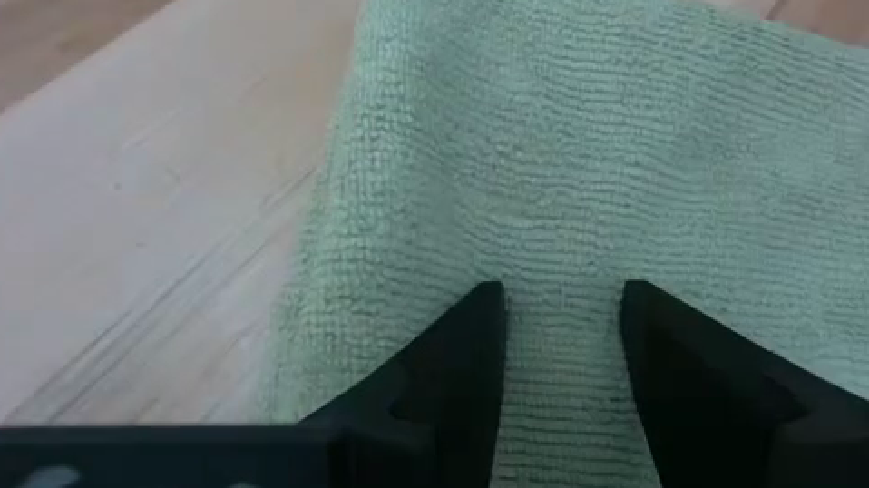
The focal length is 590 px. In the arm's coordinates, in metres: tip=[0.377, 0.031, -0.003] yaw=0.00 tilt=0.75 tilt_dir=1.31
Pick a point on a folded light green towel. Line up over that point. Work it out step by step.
Folded light green towel: at (681, 147)
Spot straight below the gripper: (554, 312)
Offset right in the image: about 0.028 m
Offset up in the image: about 0.036 m
Image right, in the arm's axes = (cos(yaw), sin(yaw)) = (cos(0.00), sin(0.00)) = (1.000, 0.000)
Image up, in the arm's axes = (-sin(yaw), cos(yaw)) = (0.000, 1.000)
Move = offset right * image right + offset up * image up = 0.028 * (1.000, 0.000) + 0.036 * (0.000, 1.000) = (0.028, 0.036) m
Target = tip + move = (0.377, 0.031) + (0.028, 0.036) = (0.405, 0.067) m
Length of the move = sqrt(0.028^2 + 0.036^2) = 0.046 m
Lined up before moving (within 0.02 m)? 0.046 >= 0.02, so no
